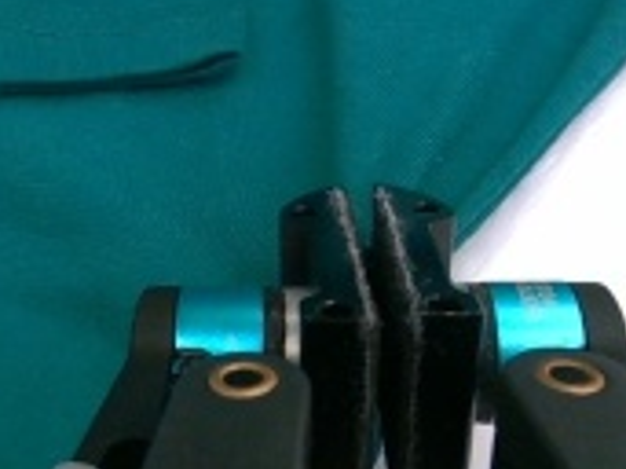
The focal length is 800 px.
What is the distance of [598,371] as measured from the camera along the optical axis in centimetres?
7.7

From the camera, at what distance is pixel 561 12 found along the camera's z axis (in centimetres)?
15.1

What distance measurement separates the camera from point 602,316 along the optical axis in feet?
0.288

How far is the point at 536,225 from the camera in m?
0.125

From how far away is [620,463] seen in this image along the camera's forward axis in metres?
0.065

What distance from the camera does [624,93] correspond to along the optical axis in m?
0.145

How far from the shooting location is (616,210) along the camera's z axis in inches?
5.21

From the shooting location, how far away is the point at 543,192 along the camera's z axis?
0.425ft

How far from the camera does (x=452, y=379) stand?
0.277ft
